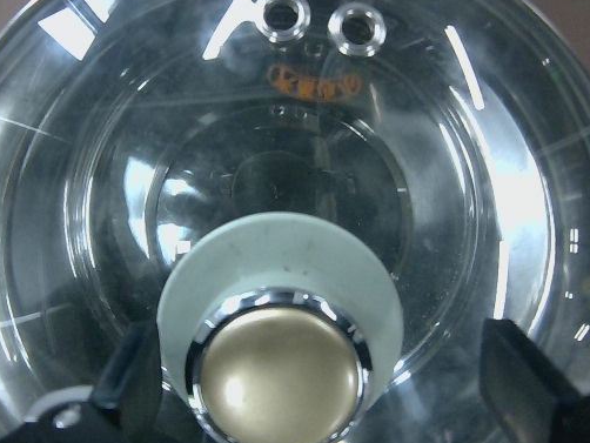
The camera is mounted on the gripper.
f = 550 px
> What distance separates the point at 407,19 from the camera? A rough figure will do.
The camera is 17 cm from the point at 407,19.
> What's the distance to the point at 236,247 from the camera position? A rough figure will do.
The point at 236,247 sits about 14 cm away.
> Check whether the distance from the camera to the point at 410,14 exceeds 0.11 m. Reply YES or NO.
YES
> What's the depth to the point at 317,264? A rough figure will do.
I'd say 14 cm.
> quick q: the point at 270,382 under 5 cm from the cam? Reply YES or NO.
NO
